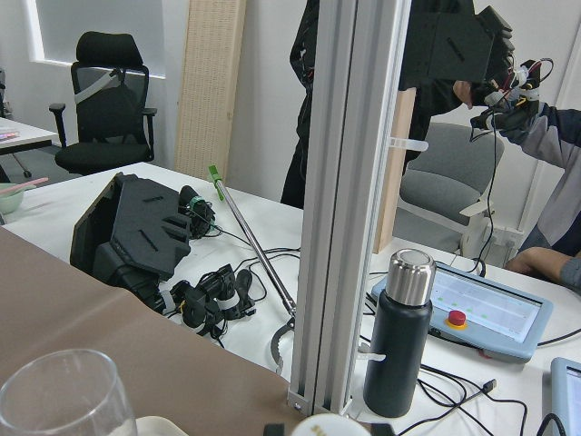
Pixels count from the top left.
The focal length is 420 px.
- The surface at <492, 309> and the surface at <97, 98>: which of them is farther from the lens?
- That would be the surface at <97, 98>.
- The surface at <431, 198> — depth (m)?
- Close to 2.116 meters.
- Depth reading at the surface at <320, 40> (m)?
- About 0.326 meters.
